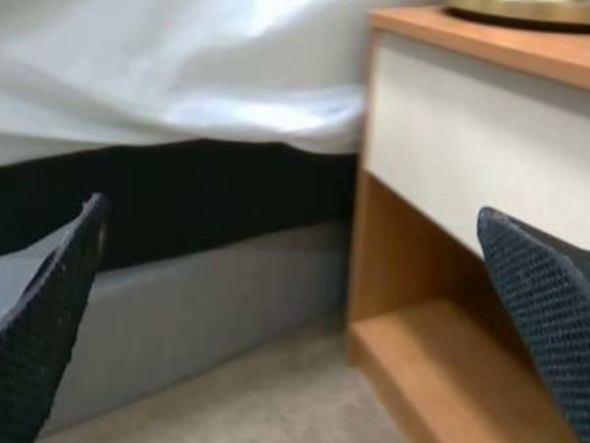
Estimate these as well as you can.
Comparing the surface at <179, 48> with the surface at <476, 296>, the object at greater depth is the surface at <476, 296>.
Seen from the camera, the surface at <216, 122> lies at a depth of 48 centimetres.
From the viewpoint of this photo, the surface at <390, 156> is 50 centimetres away.
